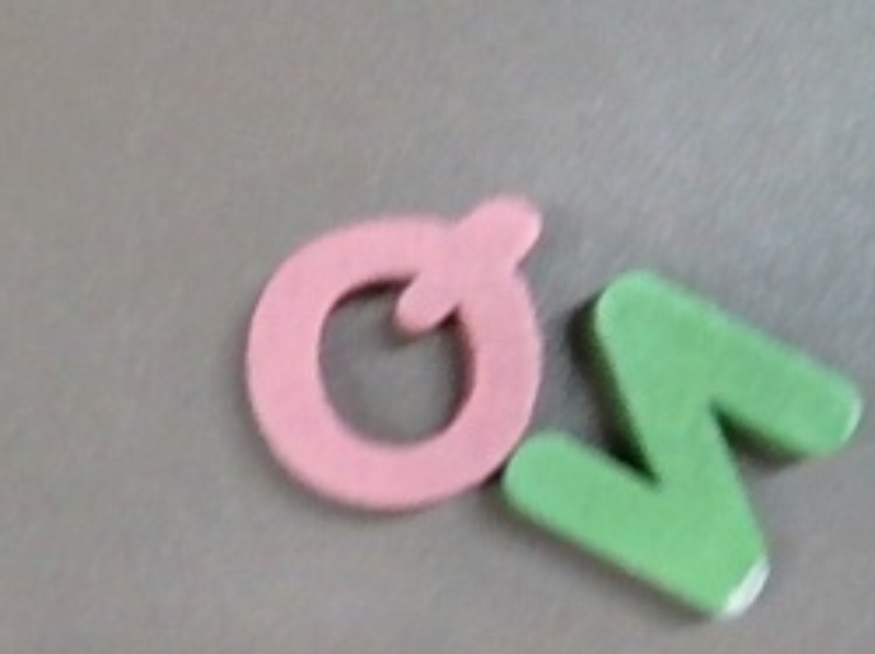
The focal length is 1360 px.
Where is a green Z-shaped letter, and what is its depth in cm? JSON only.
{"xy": [687, 375], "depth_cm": 15.0}
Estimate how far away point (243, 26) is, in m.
0.16
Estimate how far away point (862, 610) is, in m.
0.16
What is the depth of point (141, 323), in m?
0.16
